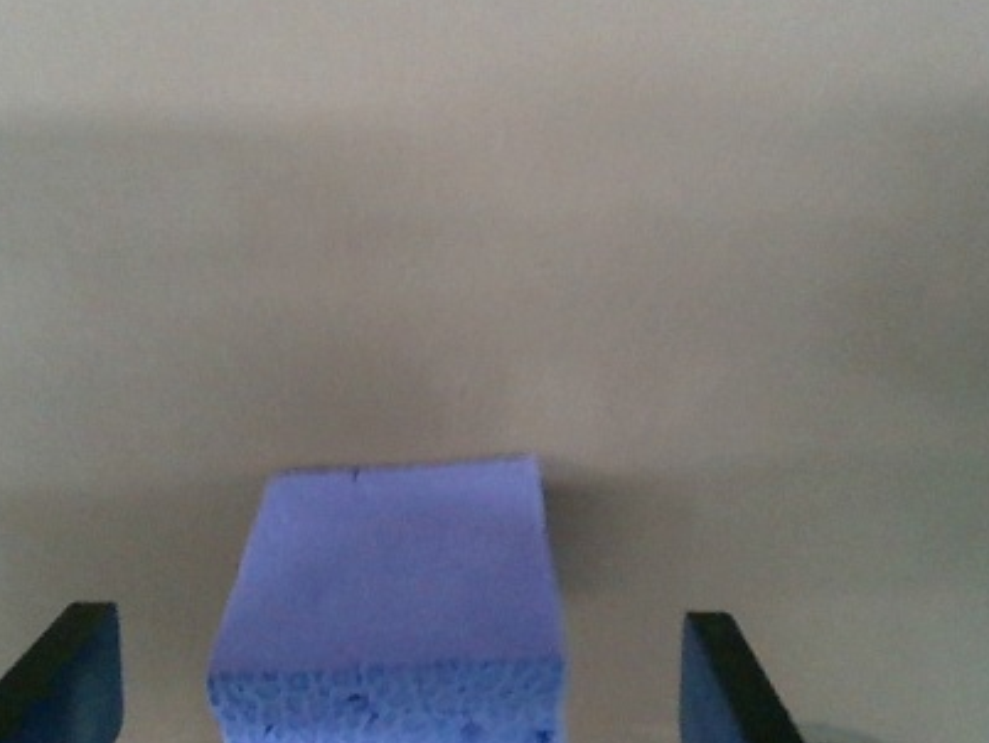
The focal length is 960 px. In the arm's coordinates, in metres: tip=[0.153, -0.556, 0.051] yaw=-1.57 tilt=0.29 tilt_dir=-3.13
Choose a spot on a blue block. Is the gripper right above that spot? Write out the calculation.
Blue block: pixel (387, 670)
Spot straight below the gripper: (403, 658)
Gap right in the image ≈ -0.002 m
Gap up in the image ≈ 0.004 m
Image right, in the arm's axes = (cos(yaw), sin(yaw)) = (cos(-1.57), sin(-1.57)) = (0.001, -1.000)
Image up, in the arm's axes = (-sin(yaw), cos(yaw)) = (1.000, 0.001)
Move = gap right × image right + gap up × image up = -0.002 × (0.001, -1.000) + 0.004 × (1.000, 0.001) = (0.004, 0.002) m
Target = tip + move = (0.153, -0.556) + (0.004, 0.002) = (0.157, -0.554) m
Length of the move = √(0.004² + 0.002²) = 0.004 m
Lined up (within 0.02 m)? 0.004 < 0.02, so yes
